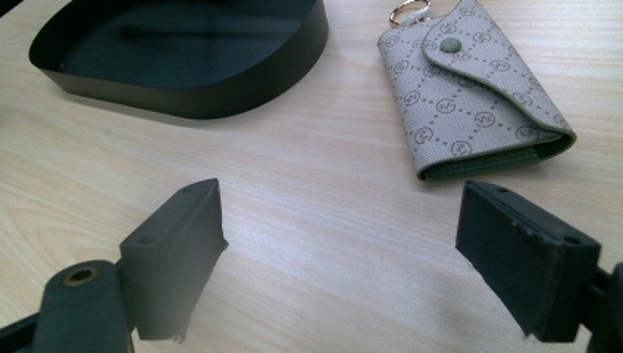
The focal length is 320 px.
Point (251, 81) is 21 millimetres above the table.
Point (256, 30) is 0 millimetres above the table.
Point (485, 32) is 25 millimetres above the table.
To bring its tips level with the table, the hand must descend 46 millimetres.
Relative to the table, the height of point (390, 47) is 19 millimetres.
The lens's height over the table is 143 millimetres.
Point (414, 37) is 22 millimetres above the table.
